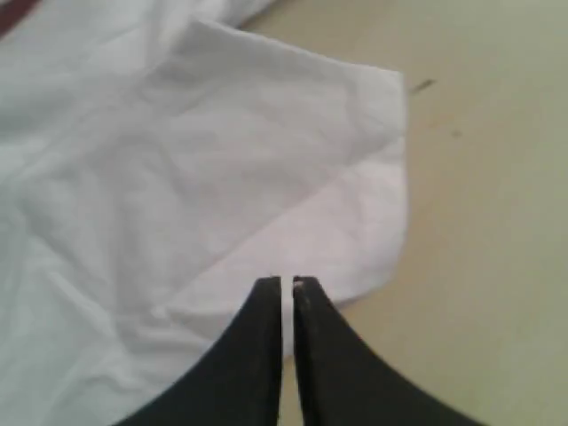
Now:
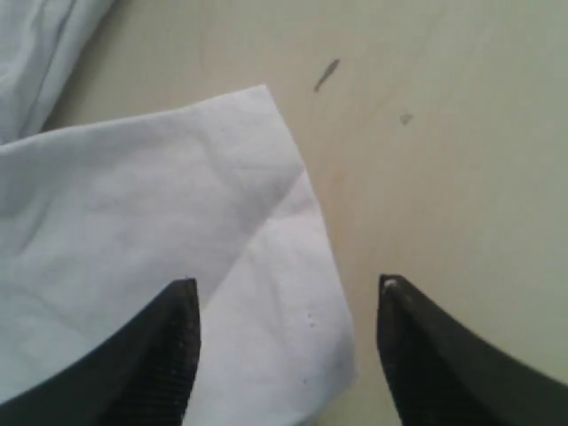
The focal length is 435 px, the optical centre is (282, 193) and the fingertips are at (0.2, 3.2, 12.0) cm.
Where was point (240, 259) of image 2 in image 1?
[333, 181]
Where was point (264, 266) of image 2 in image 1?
[353, 189]
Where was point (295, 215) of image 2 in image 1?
[386, 163]
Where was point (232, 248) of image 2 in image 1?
[333, 170]
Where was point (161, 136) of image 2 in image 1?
[324, 74]
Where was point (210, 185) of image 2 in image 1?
[340, 121]
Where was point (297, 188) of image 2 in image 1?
[393, 146]
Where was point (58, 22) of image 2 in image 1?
out of view
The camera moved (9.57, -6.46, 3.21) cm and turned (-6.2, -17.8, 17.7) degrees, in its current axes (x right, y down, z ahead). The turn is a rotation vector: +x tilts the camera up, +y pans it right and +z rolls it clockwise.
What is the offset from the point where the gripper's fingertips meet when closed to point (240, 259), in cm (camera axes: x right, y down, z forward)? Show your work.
Match in image 1: (333, 181)
Lens distortion: small
Without the rotation = (333, 181) rotated by (6.2, 17.8, -17.7) degrees = (465, 92)
Parallax in x = 465 - 240 = 225 px
Pixels from centre = 465 - 282 = 183 px
Depth = (focal length * move right - pixels from centre * move ahead) / parallax = (435 * 9.57 - 183 * 3.21) / 225 = (4162.95 - 587.43) / 225 = 3575.52 / 225 = 15.9 cm
Right of the camera = (x - centre x) * depth / focal length = (240 - 282) * 15.9 / 435 = -1.5 cm
Down from the camera = (y - centre y) * depth / focal length = (259 - 193) * 15.9 / 435 = 2.4 cm
From the fingertips = (right, down, depth) - fingertips = (-1.5, 2.4, 15.9) - (0.2, 3.2, 12.0) = (-1.7, -0.8, 3.9) cm
Is that point where the fingertips would close? no
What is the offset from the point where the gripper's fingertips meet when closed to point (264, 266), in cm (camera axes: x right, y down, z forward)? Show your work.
Match in image 1: (353, 189)
Lens distortion: small
Without the rotation = (353, 189) rotated by (6.2, 17.8, -17.7) degrees = (490, 93)
Parallax in x = 490 - 264 = 226 px
Pixels from centre = 490 - 282 = 208 px
Depth = (focal length * move right - pixels from centre * move ahead) / parallax = (435 * 9.57 - 208 * 3.21) / 226 = (4162.95 - 667.68) / 226 = 3495.27 / 226 = 15.5 cm
Right of the camera = (x - centre x) * depth / focal length = (264 - 282) * 15.5 / 435 = -0.6 cm
Down from the camera = (y - centre y) * depth / focal length = (266 - 193) * 15.5 / 435 = 2.6 cm
From the fingertips = (right, down, depth) - fingertips = (-0.6, 2.6, 15.5) - (0.2, 3.2, 12.0) = (-0.8, -0.6, 3.5) cm
Is that point where the fingertips would close? no
